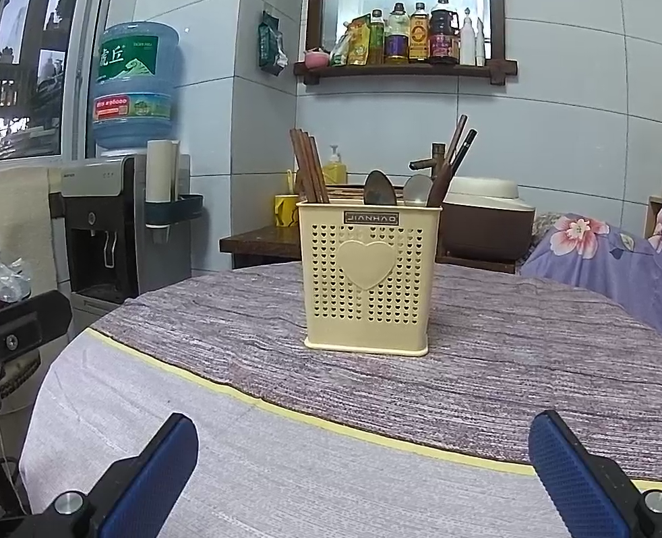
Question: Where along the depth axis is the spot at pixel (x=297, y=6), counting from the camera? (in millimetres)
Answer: 1351 millimetres

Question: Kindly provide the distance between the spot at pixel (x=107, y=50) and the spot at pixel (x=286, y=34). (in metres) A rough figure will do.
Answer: 0.64 metres

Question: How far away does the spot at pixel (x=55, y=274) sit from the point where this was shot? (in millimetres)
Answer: 1111 millimetres

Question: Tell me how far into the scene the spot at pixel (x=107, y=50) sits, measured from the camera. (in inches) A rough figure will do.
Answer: 38 inches

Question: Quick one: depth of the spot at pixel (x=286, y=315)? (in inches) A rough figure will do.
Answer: 21 inches

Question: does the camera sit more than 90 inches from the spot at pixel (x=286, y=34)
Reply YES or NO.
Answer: NO

